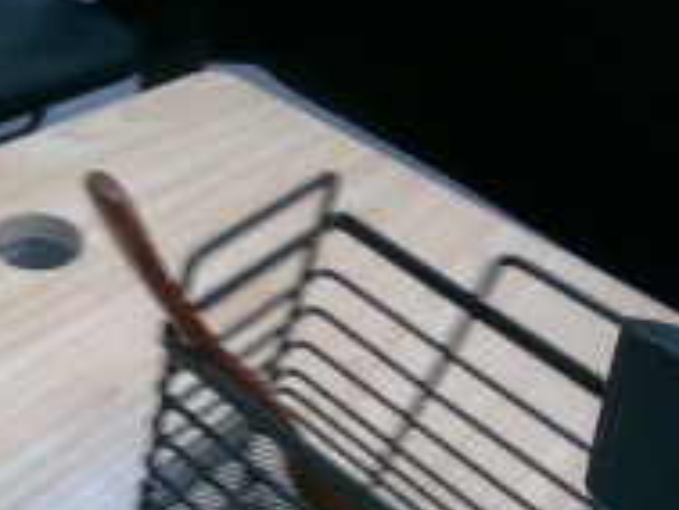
the utensil at x=206, y=339 z-depth = 17.9 cm
deeper object, the spot at x=655, y=26 vs the spot at x=404, y=192 = the spot at x=655, y=26
farther-by the spot at x=174, y=5 vs the spot at x=213, y=228 = 98.7 cm
the spot at x=210, y=210 camera depth = 45.8 cm
